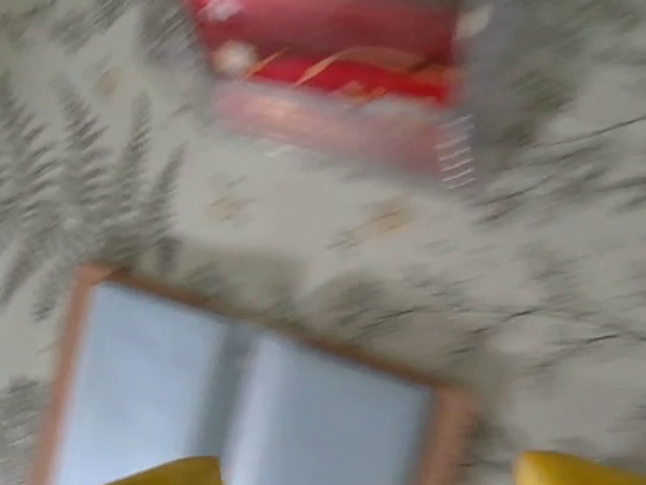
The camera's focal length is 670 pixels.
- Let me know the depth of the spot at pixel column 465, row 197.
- Roughly 21.3cm.
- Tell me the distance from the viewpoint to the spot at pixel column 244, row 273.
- About 24.3cm.
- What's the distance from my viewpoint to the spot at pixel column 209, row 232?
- Looks like 24.9cm.
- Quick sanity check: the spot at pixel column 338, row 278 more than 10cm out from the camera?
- yes
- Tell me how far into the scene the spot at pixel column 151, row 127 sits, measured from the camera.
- The camera is 26.0cm from the spot at pixel column 151, row 127.
